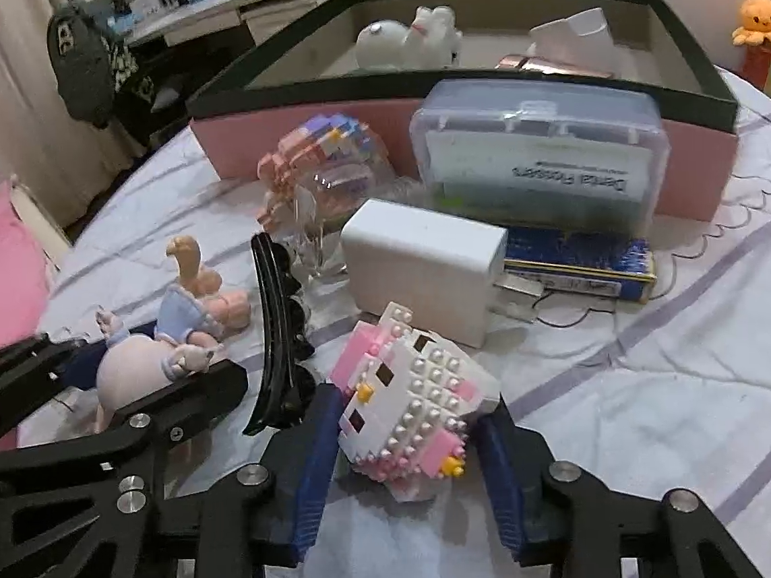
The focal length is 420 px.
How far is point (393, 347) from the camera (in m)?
0.11
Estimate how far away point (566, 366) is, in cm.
12.6
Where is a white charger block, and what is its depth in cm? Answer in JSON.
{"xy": [437, 264], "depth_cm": 12.1}
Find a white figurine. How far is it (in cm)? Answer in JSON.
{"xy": [391, 45], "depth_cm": 22.3}
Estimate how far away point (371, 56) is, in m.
0.23
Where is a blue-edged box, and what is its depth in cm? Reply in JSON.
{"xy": [594, 264], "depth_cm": 13.4}
